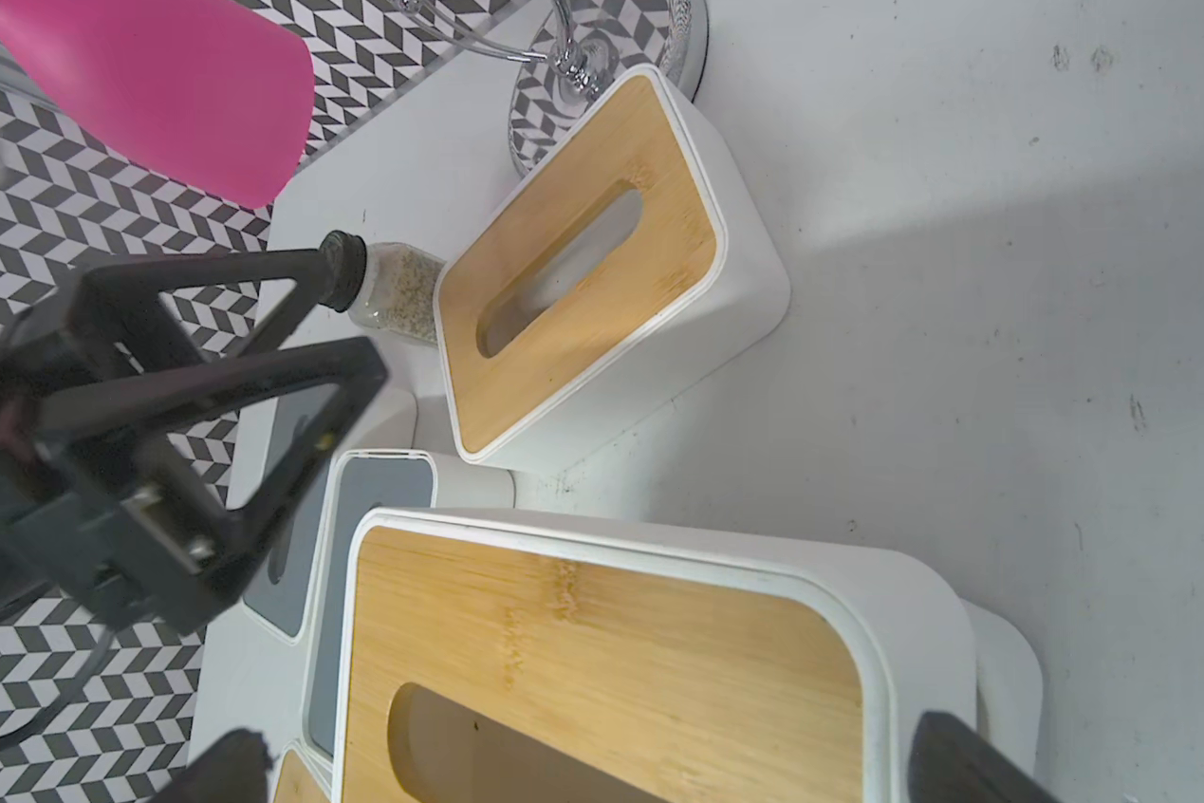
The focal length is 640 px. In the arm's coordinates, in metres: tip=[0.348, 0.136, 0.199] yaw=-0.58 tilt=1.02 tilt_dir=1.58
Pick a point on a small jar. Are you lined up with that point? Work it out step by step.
Small jar: pixel (392, 288)
Where the gripper would land, going straight down: (716, 730)
Gap right in the image ≈ -0.221 m
Gap up in the image ≈ 0.191 m
Image right, in the arm's axes = (cos(yaw), sin(yaw)) = (cos(-0.58), sin(-0.58)) = (0.836, -0.548)
Image up, in the arm's axes = (-sin(yaw), cos(yaw)) = (0.548, 0.836)
Move = gap right · image right + gap up · image up = -0.221 · (0.836, -0.548) + 0.191 · (0.548, 0.836) = (-0.080, 0.281) m
New position = tip + move = (0.348, 0.136) + (-0.080, 0.281) = (0.268, 0.417) m
Distance to move = √((-0.080)² + 0.281²) = 0.292 m
Lined up (within 0.02 m)? 0.292 ≥ 0.02, so no
